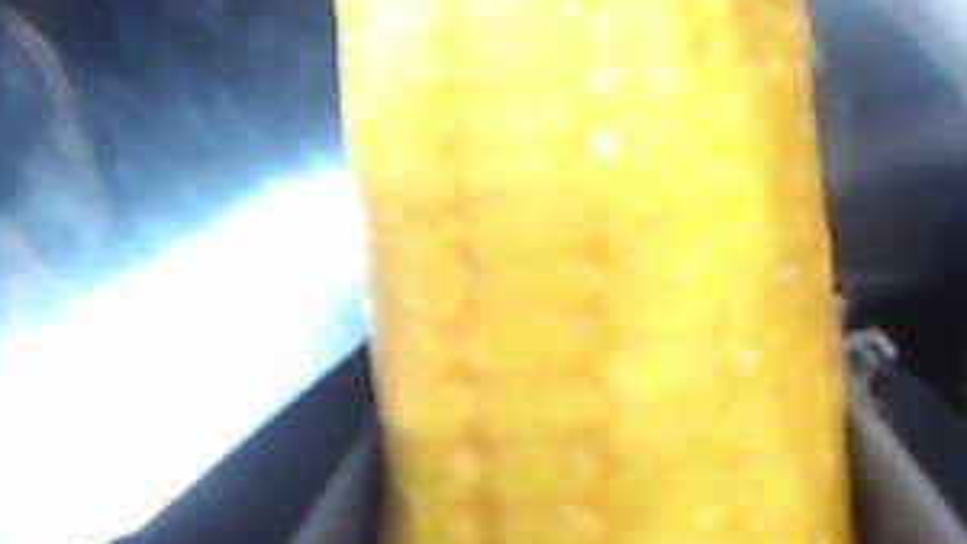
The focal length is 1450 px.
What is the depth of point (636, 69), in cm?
10.0
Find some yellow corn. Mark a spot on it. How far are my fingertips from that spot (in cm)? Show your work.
Where the fingertips would meet: at (633, 368), depth ≈ 13.4 cm
Yellow corn: at (594, 130), depth ≈ 10.0 cm
Ahead = object depth - fingertip depth = 10.0 - 13.4 = -3.4 cm
Right of the fingertips ≈ -0.3 cm
Down from the fingertips ≈ -2.3 cm
Straight-line distance = √(ahead² + right² + down²) = √((-3.4)² + (-0.3)² + (-2.3)²) = 4.1 cm
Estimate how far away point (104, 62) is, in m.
0.171
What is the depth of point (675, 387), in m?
0.098
